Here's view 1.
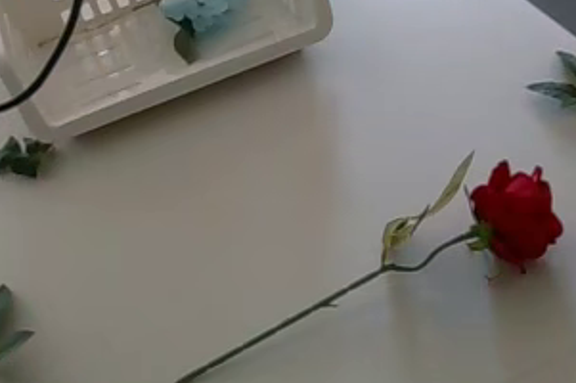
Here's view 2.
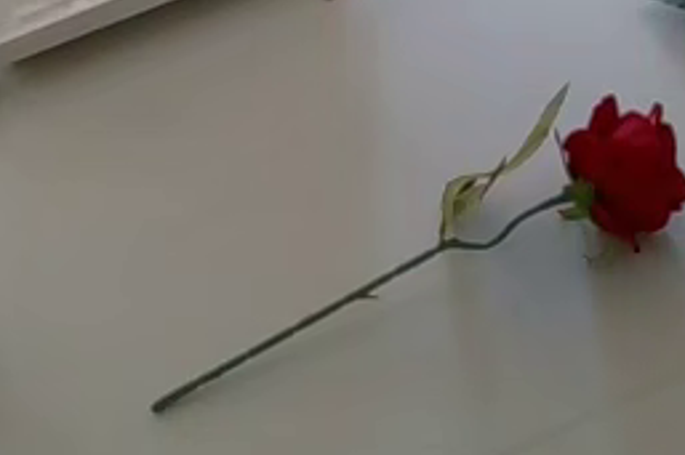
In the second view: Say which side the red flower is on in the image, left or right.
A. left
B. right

B

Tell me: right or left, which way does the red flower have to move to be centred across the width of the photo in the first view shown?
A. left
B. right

A

